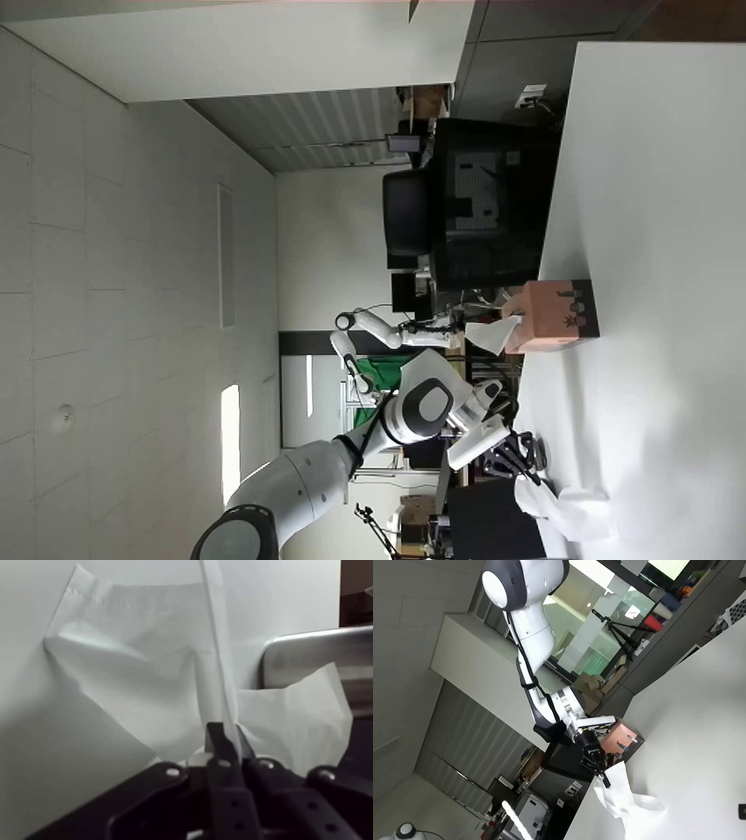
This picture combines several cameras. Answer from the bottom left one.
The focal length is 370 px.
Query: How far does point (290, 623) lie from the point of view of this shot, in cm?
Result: 47.1 centimeters
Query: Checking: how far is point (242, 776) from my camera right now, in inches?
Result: 4.8 inches
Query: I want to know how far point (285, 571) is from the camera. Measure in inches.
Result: 18.1 inches
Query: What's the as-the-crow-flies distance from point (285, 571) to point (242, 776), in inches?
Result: 15.6 inches
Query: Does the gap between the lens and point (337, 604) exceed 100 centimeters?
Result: no
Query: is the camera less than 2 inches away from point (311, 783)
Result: no
